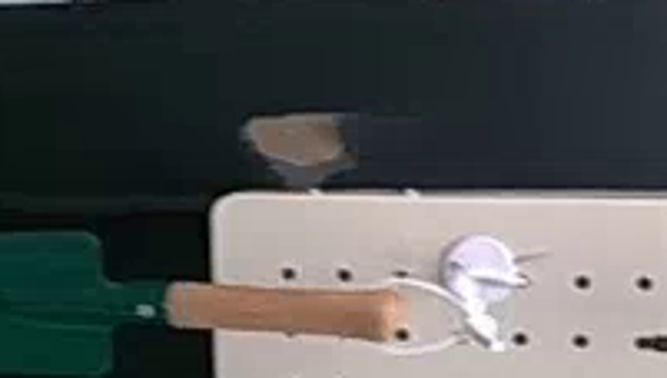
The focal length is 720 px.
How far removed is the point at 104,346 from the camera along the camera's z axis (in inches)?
12.22

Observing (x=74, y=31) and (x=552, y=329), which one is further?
(x=74, y=31)

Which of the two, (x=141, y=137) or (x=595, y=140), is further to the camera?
(x=141, y=137)

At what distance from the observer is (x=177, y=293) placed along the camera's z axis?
291 mm

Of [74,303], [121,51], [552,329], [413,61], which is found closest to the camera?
[74,303]

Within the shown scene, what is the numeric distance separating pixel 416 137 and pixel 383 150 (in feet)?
0.06

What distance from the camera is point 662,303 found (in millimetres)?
328

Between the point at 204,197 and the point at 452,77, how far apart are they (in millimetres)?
151

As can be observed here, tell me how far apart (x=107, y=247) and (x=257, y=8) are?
6.26 inches

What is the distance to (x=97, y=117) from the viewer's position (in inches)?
16.53

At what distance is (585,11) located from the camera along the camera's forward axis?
0.35 meters

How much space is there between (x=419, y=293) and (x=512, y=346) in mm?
53

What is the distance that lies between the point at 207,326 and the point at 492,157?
169 millimetres

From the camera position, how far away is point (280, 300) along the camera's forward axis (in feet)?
0.93

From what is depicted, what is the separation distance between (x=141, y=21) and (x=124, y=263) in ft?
0.45

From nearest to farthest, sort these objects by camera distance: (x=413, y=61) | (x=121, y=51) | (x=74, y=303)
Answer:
(x=74, y=303) < (x=413, y=61) < (x=121, y=51)

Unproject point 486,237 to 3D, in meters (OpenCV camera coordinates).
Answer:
(0.074, 0.023, 0.343)

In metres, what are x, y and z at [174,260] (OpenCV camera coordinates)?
(-0.087, 0.040, 0.412)

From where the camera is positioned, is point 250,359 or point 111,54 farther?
point 111,54

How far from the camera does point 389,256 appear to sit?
357mm

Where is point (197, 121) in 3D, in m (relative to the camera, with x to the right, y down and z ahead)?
(-0.074, -0.038, 0.405)

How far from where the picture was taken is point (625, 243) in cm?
33.0

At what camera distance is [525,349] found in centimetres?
34.5
